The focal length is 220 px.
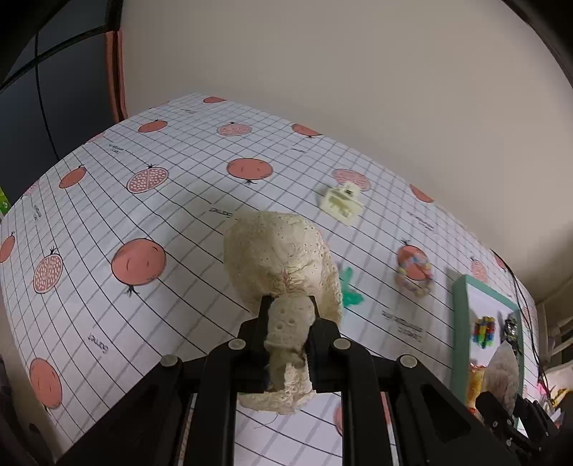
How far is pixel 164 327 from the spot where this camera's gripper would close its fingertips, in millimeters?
131

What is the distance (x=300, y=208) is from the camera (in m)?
0.30

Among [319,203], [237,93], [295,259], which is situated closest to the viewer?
[295,259]

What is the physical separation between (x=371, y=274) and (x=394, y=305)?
5.0 centimetres

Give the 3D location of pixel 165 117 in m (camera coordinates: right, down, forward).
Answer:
(-0.295, -0.319, 0.413)

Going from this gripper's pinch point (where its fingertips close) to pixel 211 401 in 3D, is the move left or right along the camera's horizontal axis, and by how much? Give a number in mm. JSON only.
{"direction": "left", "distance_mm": 20}

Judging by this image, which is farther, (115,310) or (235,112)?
(235,112)

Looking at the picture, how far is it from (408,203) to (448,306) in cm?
21.0

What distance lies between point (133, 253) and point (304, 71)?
1.712 ft

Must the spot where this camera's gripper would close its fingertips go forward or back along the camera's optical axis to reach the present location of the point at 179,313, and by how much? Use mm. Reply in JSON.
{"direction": "forward", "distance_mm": 59}

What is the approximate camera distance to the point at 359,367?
0.201ft

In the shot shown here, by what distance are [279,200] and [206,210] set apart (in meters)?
0.10

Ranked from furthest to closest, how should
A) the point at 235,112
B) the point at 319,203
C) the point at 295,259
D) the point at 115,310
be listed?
the point at 235,112, the point at 319,203, the point at 115,310, the point at 295,259

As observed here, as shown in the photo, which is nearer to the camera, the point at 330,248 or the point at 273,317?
the point at 273,317

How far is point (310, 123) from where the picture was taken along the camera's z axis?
474 millimetres

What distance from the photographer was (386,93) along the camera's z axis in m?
0.35

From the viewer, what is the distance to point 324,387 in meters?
0.06

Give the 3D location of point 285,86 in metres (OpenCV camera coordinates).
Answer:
(0.001, -0.403, 0.447)

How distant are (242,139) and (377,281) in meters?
0.34

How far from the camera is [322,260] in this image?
0.431ft

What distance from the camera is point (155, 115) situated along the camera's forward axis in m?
0.41

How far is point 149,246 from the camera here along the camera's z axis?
22.1 centimetres

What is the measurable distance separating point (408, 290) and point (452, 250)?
0.17m

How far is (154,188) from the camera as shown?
27.4cm

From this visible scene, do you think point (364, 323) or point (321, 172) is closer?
point (364, 323)

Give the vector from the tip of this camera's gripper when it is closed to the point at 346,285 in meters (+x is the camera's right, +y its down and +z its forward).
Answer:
(0.070, 0.010, 0.112)

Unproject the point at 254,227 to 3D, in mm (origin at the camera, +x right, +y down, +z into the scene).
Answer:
(-17, -11, 121)
